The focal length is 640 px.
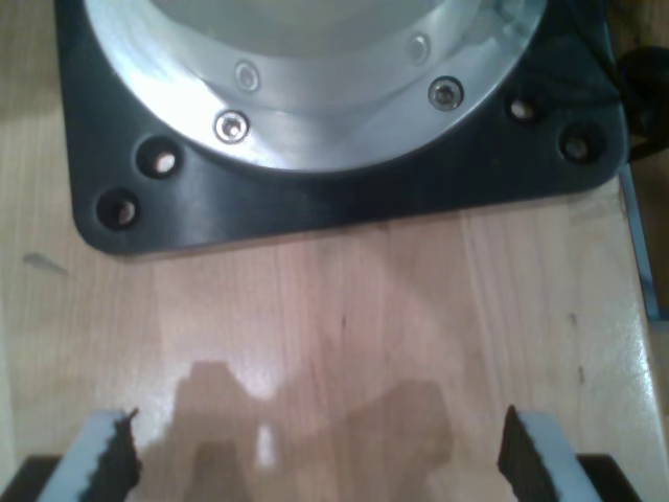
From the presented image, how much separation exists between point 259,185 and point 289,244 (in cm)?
1.8

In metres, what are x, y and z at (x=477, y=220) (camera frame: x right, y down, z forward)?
(0.038, -0.010, 0.172)

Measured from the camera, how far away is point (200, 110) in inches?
6.31

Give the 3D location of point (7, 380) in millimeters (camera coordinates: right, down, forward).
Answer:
(-88, 34, 174)

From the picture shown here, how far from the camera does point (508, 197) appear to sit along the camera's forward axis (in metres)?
0.168

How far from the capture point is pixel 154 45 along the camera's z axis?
0.526 feet

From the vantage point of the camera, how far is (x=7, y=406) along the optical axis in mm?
173

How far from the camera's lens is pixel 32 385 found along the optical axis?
0.173 meters

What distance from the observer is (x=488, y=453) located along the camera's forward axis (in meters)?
0.166

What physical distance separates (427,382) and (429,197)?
4.9 centimetres

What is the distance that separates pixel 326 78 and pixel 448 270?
5.9 centimetres

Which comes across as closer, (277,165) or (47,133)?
(277,165)

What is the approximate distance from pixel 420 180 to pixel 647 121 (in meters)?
0.061

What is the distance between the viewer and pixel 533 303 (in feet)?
0.554

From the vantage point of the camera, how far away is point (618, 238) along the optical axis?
0.170 m

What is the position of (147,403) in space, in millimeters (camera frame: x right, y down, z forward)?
(-50, 39, 171)

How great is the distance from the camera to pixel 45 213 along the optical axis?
0.582 feet

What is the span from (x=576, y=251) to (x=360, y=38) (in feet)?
0.259

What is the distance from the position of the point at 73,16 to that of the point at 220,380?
0.107 metres
